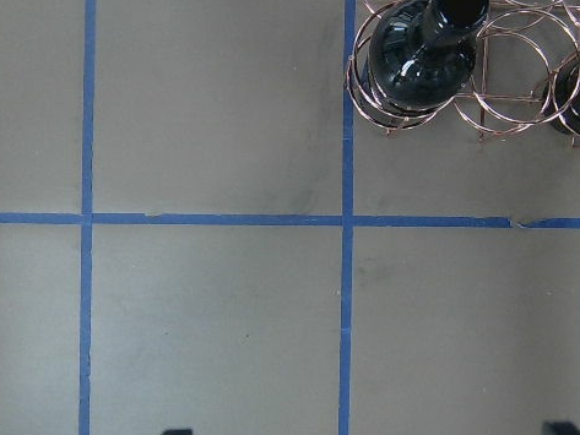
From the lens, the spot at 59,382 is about 546 millimeters away.
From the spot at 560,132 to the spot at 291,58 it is 264 millimeters.
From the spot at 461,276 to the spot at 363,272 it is 93 millimeters.
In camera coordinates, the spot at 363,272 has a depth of 531 millimeters.
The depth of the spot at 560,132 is 520 millimeters.
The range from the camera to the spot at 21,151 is 547 millimeters.
